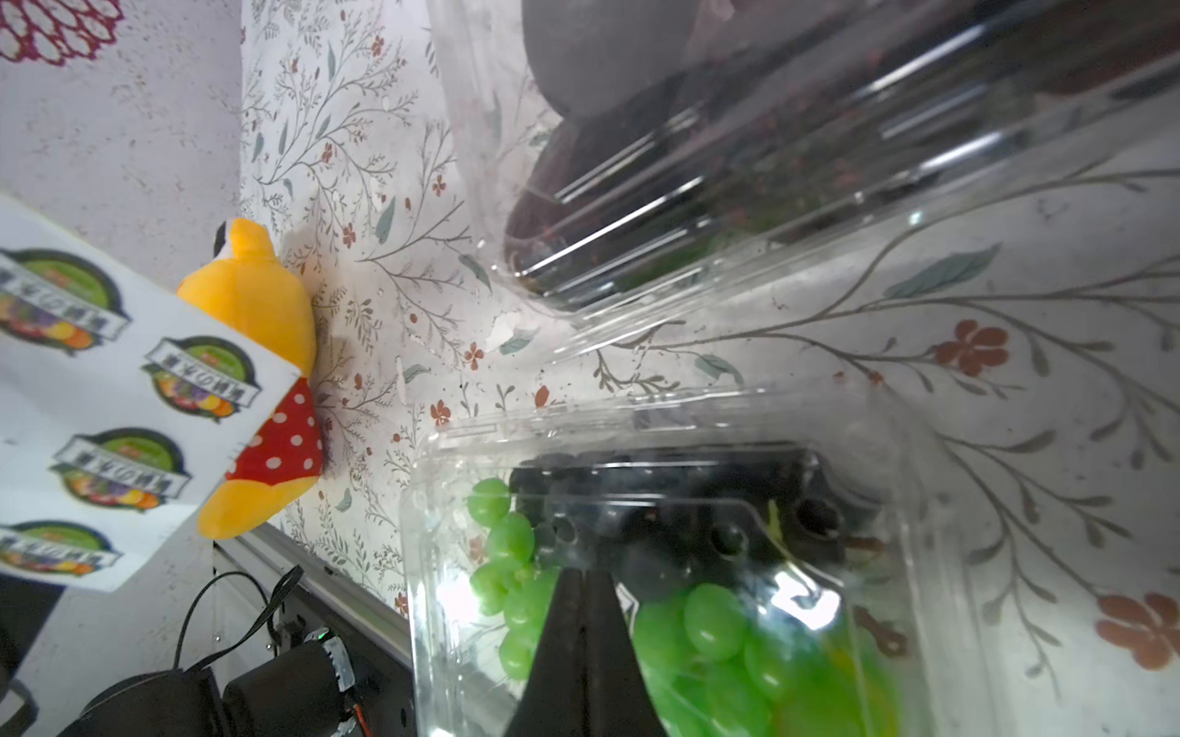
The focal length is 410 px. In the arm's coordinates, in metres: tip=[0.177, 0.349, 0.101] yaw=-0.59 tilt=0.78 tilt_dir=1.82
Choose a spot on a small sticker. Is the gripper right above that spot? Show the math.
Small sticker: pixel (120, 467)
Going straight down, the gripper lands at: (669, 536)
Gap right in the image ≈ -0.085 m
Gap up in the image ≈ 0.027 m
Image right, in the arm's axes = (cos(yaw), sin(yaw)) = (cos(-0.59), sin(-0.59)) = (0.831, -0.556)
Image up, in the arm's axes = (-sin(yaw), cos(yaw)) = (0.556, 0.831)
Move = gap right × image right + gap up × image up = -0.085 × (0.831, -0.556) + 0.027 × (0.556, 0.831) = (-0.056, 0.070) m
Target = tip + move = (0.177, 0.349) + (-0.056, 0.070) = (0.121, 0.419) m
Distance to move = √((-0.056)² + 0.070²) = 0.090 m
Lined up (within 0.02 m)? 0.090 ≥ 0.02, so no
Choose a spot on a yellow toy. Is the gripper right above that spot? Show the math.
Yellow toy: pixel (243, 287)
Going straight down, the gripper lands at: (669, 536)
Gap right in the image ≈ -0.305 m
Gap up in the image ≈ 0.101 m
Image right, in the arm's axes = (cos(yaw), sin(yaw)) = (cos(-0.59), sin(-0.59)) = (0.831, -0.556)
Image up, in the arm's axes = (-sin(yaw), cos(yaw)) = (0.556, 0.831)
Move = gap right × image right + gap up × image up = -0.305 × (0.831, -0.556) + 0.101 × (0.556, 0.831) = (-0.197, 0.254) m
Target = tip + move = (0.177, 0.349) + (-0.197, 0.254) = (-0.020, 0.603) m
Distance to move = √((-0.197)² + 0.254²) = 0.321 m
Lined up (within 0.02 m)? 0.321 ≥ 0.02, so no
